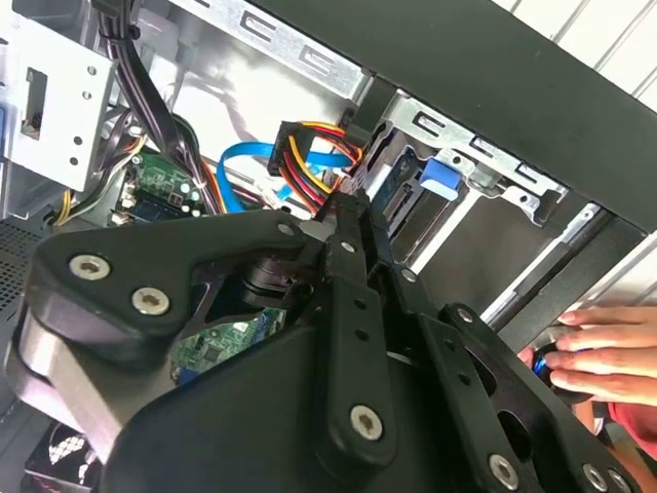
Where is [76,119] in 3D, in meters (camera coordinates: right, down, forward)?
(-0.100, -0.050, 0.161)

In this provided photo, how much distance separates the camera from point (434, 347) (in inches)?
3.53

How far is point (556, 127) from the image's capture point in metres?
0.147

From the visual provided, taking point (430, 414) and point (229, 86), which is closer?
point (430, 414)

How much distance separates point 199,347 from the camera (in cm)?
43.0

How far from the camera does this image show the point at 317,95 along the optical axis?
1.014ft

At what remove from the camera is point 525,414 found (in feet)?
0.311

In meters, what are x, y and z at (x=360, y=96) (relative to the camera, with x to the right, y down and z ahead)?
(0.013, -0.055, 0.149)

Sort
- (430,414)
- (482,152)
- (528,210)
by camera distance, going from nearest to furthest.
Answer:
(430,414)
(482,152)
(528,210)

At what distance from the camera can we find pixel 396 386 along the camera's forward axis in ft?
0.271

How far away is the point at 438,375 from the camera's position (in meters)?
0.082

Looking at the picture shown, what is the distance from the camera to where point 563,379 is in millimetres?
382

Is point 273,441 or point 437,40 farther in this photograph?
point 437,40

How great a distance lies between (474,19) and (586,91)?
4.8cm

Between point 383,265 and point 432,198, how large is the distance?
0.065 meters

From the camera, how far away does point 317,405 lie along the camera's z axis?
6.6 cm

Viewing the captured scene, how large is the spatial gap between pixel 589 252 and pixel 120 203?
319mm

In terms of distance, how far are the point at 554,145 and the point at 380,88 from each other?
68 millimetres

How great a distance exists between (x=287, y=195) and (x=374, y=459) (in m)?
0.234

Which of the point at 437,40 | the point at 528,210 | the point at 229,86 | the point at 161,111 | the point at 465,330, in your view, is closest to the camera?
the point at 465,330

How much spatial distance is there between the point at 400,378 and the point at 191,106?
0.295 meters

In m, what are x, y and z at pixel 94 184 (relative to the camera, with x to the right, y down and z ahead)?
(-0.197, -0.051, 0.343)

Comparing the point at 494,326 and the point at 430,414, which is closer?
the point at 430,414
